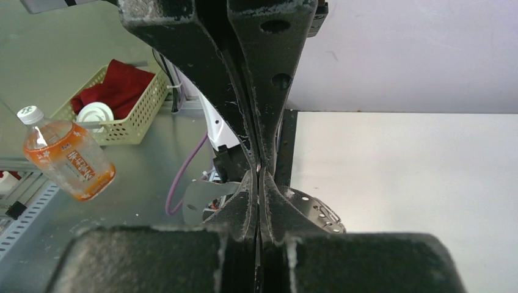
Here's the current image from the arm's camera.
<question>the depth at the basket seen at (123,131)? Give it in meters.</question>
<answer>Approximately 0.610 m.</answer>
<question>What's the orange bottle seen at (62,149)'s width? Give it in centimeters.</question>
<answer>Just about 9.7 cm.</answer>
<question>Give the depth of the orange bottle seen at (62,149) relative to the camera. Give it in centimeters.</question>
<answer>That's 45.2 cm.</answer>
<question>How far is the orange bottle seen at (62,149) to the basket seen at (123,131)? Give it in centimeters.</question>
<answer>Estimated: 16.5 cm.</answer>
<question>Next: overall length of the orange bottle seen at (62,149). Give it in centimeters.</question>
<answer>It measures roughly 19.7 cm.</answer>
